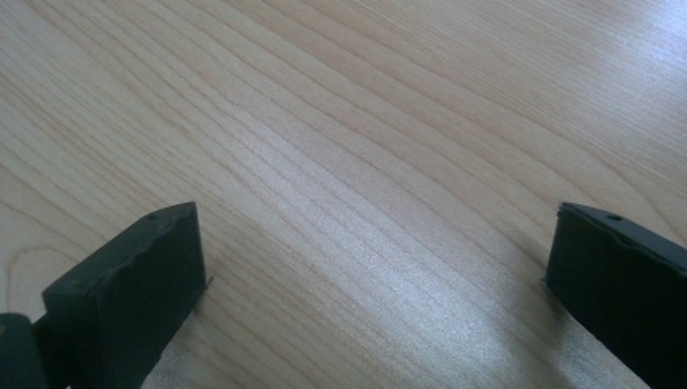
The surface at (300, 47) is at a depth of 13.5 cm.
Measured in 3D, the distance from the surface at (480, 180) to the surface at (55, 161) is 13.6 cm.
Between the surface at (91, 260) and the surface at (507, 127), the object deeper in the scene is the surface at (507, 127).
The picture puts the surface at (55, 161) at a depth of 11.3 cm.
